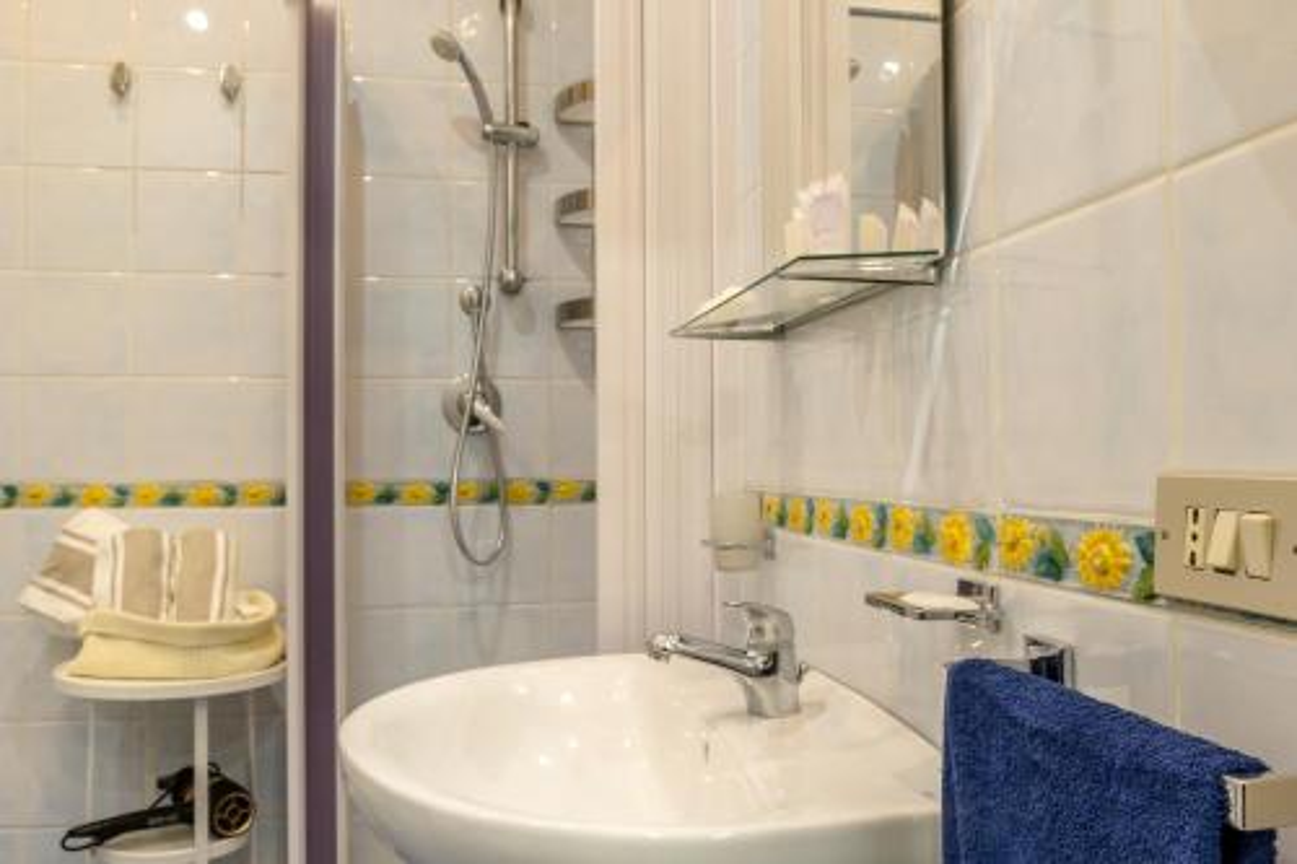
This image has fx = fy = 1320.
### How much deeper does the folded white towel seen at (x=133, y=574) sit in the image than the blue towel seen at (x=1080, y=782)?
The folded white towel seen at (x=133, y=574) is 1.24 m farther back.

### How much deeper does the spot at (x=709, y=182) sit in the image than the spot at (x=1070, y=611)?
The spot at (x=709, y=182) is 0.72 m farther back.

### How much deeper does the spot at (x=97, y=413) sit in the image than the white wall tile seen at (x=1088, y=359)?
The spot at (x=97, y=413) is 1.27 m farther back.

